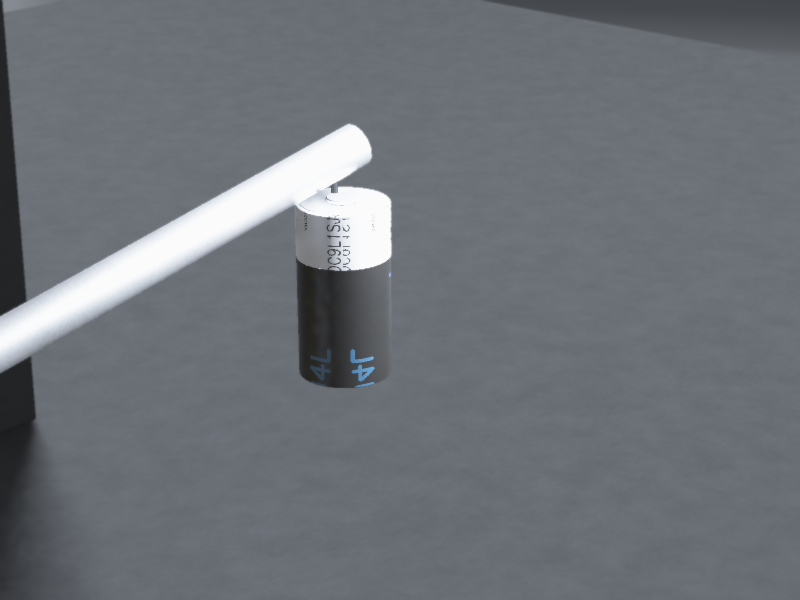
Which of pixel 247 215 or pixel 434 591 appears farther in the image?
pixel 434 591

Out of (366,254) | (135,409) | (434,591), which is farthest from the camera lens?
(135,409)

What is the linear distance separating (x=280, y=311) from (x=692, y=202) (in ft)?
3.51

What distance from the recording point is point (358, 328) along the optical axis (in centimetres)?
53.2

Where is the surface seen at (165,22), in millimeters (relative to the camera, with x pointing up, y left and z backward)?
(842, 712, -5951)

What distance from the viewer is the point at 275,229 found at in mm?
4102

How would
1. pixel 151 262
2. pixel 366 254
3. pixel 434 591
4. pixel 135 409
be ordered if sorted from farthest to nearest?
pixel 135 409, pixel 434 591, pixel 366 254, pixel 151 262

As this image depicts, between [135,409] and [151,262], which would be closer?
[151,262]

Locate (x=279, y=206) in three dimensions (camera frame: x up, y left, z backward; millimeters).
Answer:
(25, 32, -516)

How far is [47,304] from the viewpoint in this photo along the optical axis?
1.574 ft

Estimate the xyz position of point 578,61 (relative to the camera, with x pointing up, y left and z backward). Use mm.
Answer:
(663, -496, -5449)

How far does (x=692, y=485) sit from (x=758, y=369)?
1.582 ft

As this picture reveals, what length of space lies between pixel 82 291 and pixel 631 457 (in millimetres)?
2614

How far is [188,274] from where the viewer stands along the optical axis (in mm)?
3848

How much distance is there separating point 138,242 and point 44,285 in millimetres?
3356

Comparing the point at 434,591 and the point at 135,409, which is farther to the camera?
the point at 135,409

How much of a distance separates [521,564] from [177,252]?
227.3 cm

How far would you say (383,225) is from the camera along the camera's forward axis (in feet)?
1.73

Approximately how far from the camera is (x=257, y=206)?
0.51m

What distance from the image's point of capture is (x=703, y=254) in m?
3.93

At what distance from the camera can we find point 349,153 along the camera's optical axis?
52.8 centimetres

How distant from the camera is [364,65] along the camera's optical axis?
5.43 m

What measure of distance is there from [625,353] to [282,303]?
67.0cm
